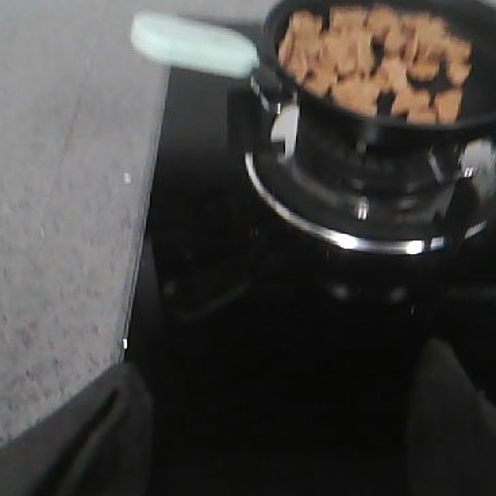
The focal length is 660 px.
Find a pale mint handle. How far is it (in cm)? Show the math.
Pixel: (175, 41)
Edges: (132, 31), (258, 61)
Apparent size = sqrt((258 - 132)^2 + (61 - 31)^2) = 130 px
Real size: about 6.3 cm
Depth = focal length * real size / apparent size = 660 * 6.3 / 130 = 32.0 cm
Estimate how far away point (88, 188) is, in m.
0.41
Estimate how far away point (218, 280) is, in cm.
37.3
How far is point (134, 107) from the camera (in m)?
0.47
